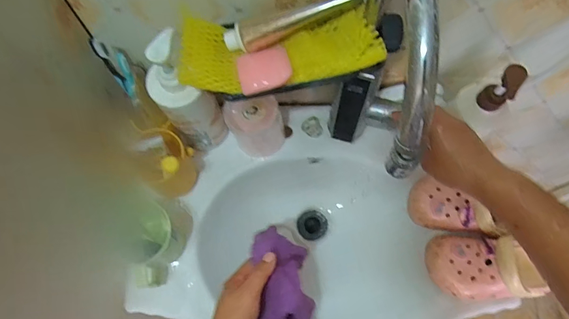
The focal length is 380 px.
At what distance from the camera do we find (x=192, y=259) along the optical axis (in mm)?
594

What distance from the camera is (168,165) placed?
490 millimetres

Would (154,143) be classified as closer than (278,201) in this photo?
Yes

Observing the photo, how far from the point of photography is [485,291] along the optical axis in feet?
1.78

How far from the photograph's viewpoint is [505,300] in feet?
1.81

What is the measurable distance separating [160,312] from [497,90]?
56.6cm

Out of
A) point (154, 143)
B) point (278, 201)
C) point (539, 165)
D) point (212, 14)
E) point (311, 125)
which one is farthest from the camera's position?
point (539, 165)

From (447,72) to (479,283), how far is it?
12.19 inches

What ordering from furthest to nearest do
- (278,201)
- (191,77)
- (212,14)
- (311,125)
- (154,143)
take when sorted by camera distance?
(278,201)
(311,125)
(154,143)
(212,14)
(191,77)

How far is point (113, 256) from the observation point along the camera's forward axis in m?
0.52

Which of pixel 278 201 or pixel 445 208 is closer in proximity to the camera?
pixel 445 208

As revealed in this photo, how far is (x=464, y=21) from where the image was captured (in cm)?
47.5

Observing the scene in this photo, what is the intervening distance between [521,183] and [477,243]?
0.21 m

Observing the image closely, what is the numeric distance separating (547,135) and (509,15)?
44.3cm

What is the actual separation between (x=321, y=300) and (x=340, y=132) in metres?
0.28

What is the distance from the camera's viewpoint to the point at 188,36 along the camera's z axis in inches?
16.47

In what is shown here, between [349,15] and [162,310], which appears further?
[162,310]

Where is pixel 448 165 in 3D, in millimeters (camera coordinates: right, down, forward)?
(178, 6, 407)

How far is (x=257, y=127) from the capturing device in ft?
1.85

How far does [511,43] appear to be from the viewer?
1.711 feet

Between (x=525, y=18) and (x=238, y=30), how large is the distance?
14.38 inches

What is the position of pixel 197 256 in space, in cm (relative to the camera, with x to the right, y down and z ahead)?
(-13.8, 15.5, 59.7)

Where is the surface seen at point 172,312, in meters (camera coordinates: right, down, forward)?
(-0.165, 0.226, 0.554)
